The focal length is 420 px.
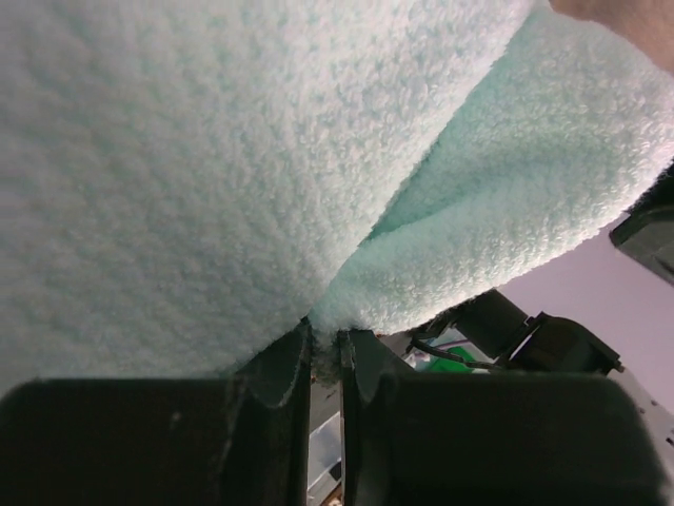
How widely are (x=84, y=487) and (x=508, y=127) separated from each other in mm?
118

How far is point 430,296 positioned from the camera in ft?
0.413

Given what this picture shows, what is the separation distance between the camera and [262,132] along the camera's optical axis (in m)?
0.081

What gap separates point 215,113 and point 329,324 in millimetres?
69

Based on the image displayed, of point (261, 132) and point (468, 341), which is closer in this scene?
point (261, 132)

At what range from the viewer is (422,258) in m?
0.122

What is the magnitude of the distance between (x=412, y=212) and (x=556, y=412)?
0.101 metres

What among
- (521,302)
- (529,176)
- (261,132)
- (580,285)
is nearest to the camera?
(261,132)

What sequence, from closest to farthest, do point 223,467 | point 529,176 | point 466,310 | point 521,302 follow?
1. point 223,467
2. point 529,176
3. point 466,310
4. point 521,302

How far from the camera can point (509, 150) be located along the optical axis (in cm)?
11.5

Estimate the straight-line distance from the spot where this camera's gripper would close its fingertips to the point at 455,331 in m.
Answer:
0.337

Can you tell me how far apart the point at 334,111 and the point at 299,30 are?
23mm

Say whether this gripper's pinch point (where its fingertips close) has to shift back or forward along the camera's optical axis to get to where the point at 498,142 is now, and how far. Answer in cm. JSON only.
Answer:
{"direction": "back", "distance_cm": 3.4}

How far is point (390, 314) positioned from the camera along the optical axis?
126mm

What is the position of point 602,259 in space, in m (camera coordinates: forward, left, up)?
(0.652, -0.422, -0.007)

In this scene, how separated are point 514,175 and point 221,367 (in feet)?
0.323

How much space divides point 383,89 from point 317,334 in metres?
0.070

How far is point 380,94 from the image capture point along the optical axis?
0.098m

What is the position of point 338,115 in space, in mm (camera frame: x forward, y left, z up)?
(94, 0, 32)

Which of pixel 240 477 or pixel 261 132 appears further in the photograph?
pixel 261 132

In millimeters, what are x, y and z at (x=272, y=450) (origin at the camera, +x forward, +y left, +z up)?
(49, 8, -23)

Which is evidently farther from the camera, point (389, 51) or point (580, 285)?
point (580, 285)

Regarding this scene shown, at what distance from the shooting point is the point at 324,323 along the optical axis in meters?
0.121

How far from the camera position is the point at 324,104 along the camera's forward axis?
3.53 inches

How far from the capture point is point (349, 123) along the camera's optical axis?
0.097m

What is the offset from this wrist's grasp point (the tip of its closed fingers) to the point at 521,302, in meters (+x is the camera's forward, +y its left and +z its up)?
(0.584, -0.331, -0.065)

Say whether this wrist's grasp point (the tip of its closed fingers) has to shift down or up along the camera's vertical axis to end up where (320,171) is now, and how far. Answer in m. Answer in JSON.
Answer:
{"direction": "up", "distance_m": 0.038}
